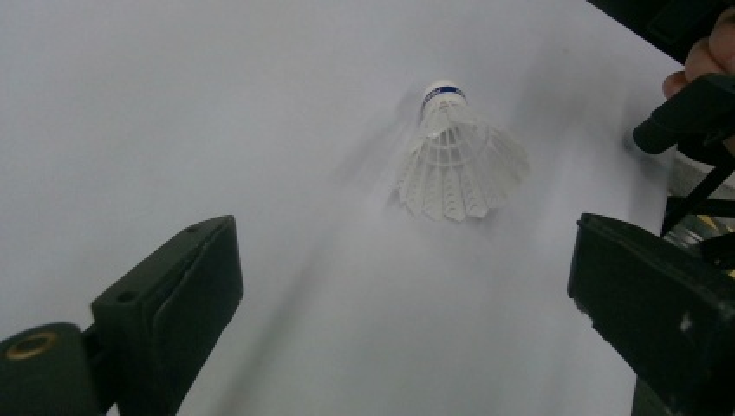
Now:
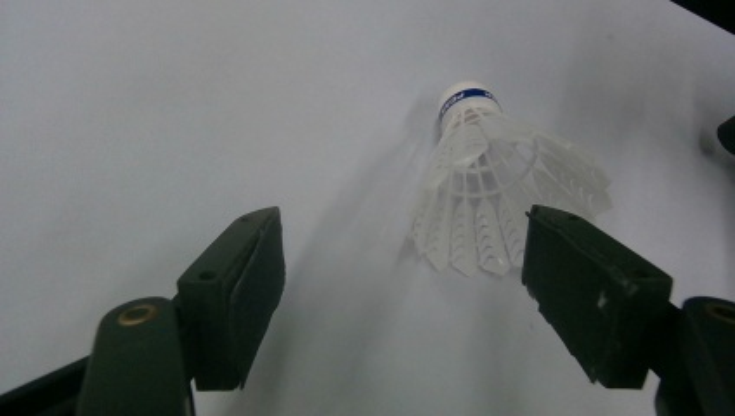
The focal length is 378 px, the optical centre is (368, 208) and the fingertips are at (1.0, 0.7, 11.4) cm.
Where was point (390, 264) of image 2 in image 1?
[380, 207]
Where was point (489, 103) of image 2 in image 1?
[458, 97]
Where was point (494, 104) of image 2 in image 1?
[462, 98]
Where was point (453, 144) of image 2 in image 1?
[428, 125]
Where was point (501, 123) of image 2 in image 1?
[463, 112]
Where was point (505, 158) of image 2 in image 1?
[468, 139]
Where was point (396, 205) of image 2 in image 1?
[386, 167]
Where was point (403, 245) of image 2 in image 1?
[390, 195]
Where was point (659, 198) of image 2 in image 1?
[584, 180]
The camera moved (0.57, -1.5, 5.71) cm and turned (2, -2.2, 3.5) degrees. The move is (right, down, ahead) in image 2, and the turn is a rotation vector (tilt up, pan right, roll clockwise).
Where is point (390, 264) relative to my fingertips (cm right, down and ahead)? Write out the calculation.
In image 1: (380, 207)
Lens distortion: small
With the camera's turn undone = (380, 207) rotated by (-2, 2.2, -3.5) degrees = (395, 219)
Disparity in y = 219 - 264 = -45 px
Pixels from centre = 219 - 208 = 11 px
Depth = (focal length * move down - pixels from centre * move ahead) / disparity = (378 * (-1.5) - 11 * 5.71) / (-45) = (-567 - 62.81) / (-45) = -629.81 / (-45) = 14.0 cm
Right of the camera = (x - centre x) * depth / focal length = (390 - 368) * 14.0 / 378 = 0.8 cm
Down from the camera = (y - centre y) * depth / focal length = (264 - 208) * 14.0 / 378 = 2.1 cm
From the fingertips = (right, down, depth) - fingertips = (0.8, 2.1, 14.0) - (1.0, 0.7, 11.4) = (-0.2, 1.4, 2.6) cm
Between the fingers? no
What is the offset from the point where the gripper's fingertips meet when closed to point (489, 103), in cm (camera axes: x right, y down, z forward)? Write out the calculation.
In image 1: (458, 97)
Lens distortion: small
With the camera's turn undone = (458, 97) rotated by (-2, 2.2, -3.5) degrees = (466, 104)
Disparity in x = 466 - 489 = -23 px
Pixels from centre = 466 - 368 = 98 px
Depth = (focal length * move right - pixels from centre * move ahead) / disparity = (378 * 0.57 - 98 * 5.71) / (-23) = (215.46 - 559.58) / (-23) = -344.12 / (-23) = 15.0 cm
Right of the camera = (x - centre x) * depth / focal length = (489 - 368) * 15.0 / 378 = 4.8 cm
Down from the camera = (y - centre y) * depth / focal length = (103 - 208) * 15.0 / 378 = -4.2 cm
From the fingertips = (right, down, depth) - fingertips = (4.8, -4.2, 15.0) - (1.0, 0.7, 11.4) = (3.8, -4.9, 3.6) cm
Between the fingers? no
